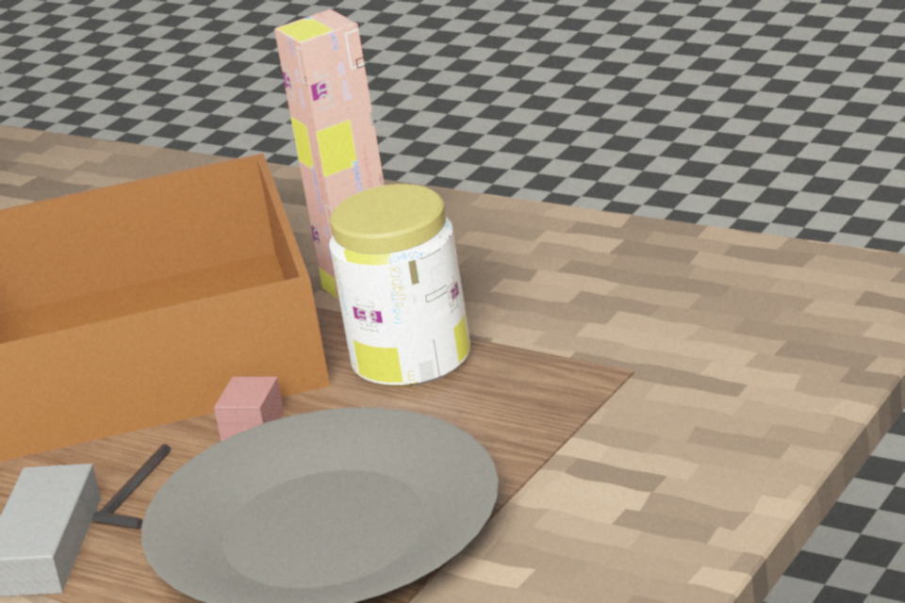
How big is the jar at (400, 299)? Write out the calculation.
True span: about 13.4 cm
Opposite edges: (382, 186), (415, 385)
Span in the image = sqrt((415 - 382)^2 + (385 - 186)^2) = 202 px
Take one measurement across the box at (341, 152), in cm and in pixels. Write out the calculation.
True span: about 5.7 cm
Opposite edges: (299, 160), (377, 146)
Span in the image = sqrt((377 - 299)^2 + (160 - 146)^2) = 79 px
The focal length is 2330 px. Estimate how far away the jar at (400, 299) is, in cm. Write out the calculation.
Distance from the camera = focal length * true span / span in the image = 2330 * 13.4 / 202 = 154.6 cm
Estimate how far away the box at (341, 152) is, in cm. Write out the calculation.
Distance from the camera = focal length * true span / span in the image = 2330 * 5.7 / 79 = 168.1 cm
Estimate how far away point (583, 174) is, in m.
3.33
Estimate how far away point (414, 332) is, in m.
1.51
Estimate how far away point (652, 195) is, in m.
3.25
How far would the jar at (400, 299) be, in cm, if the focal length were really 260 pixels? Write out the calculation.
Distance from the camera = focal length * true span / span in the image = 260 * 13.4 / 202 = 17.2 cm
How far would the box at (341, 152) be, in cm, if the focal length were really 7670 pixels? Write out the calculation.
Distance from the camera = focal length * true span / span in the image = 7670 * 5.7 / 79 = 553.4 cm
